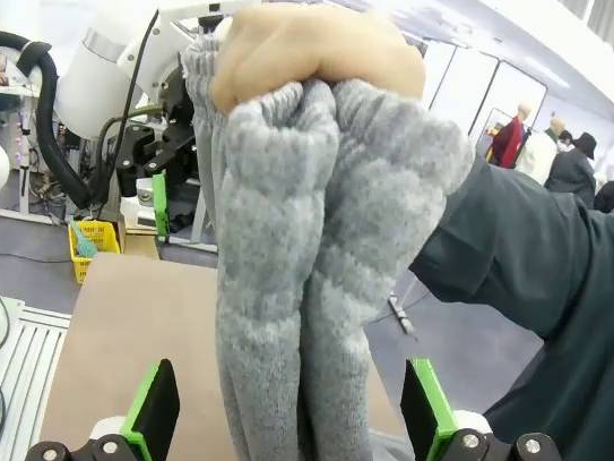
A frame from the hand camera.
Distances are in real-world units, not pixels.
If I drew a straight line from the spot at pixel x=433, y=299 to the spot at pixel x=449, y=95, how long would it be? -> 3.66 m
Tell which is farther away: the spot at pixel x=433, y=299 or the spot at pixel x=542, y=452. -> The spot at pixel x=433, y=299
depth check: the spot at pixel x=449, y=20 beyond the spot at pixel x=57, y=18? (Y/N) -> Y
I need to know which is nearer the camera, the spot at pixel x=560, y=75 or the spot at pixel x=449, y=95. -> The spot at pixel x=560, y=75
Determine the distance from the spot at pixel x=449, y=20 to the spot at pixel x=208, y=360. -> 5.88 m
